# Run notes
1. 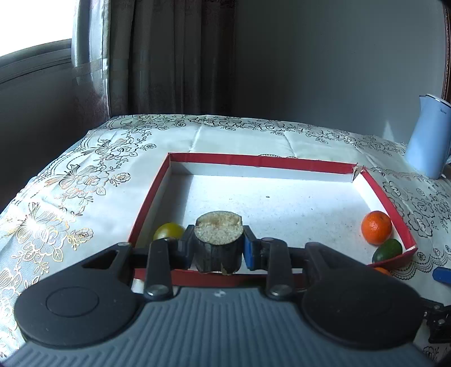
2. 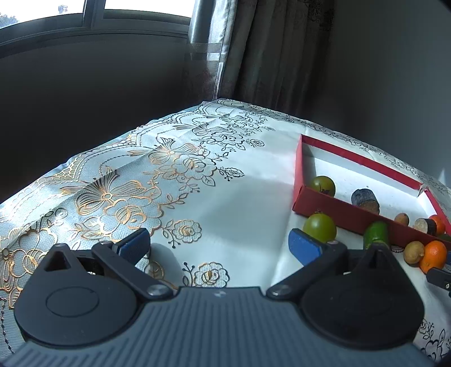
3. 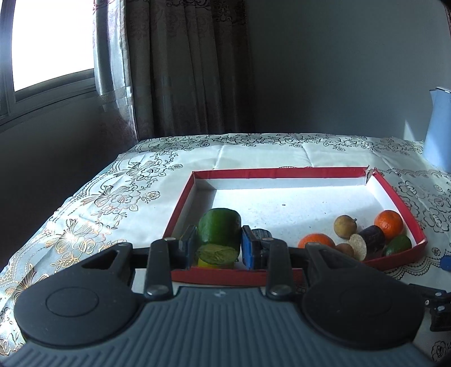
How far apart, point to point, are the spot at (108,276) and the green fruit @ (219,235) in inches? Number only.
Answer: 3.1
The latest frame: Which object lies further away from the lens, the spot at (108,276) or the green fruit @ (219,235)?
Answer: green fruit @ (219,235)
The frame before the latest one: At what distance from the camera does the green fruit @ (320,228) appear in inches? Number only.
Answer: 6.4
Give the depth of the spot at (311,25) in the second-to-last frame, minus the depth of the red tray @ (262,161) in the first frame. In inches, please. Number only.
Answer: 21.6
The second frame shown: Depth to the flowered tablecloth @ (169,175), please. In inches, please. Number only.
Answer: 9.4
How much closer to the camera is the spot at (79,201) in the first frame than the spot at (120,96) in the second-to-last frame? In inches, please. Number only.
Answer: 14.8
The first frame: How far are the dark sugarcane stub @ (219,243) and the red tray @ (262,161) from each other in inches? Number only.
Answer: 8.1
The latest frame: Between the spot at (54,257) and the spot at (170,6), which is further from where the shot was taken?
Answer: spot at (170,6)
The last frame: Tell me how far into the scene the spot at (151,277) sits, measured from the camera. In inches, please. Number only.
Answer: 2.7
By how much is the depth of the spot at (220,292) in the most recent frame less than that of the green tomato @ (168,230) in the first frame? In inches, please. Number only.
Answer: 4.5
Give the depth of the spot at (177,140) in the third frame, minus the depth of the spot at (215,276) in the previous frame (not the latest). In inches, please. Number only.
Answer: 18.6
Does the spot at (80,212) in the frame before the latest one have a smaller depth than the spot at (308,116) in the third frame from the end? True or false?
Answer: true
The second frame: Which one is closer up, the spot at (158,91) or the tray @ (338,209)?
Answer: tray @ (338,209)
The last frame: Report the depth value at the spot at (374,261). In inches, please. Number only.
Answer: 5.9
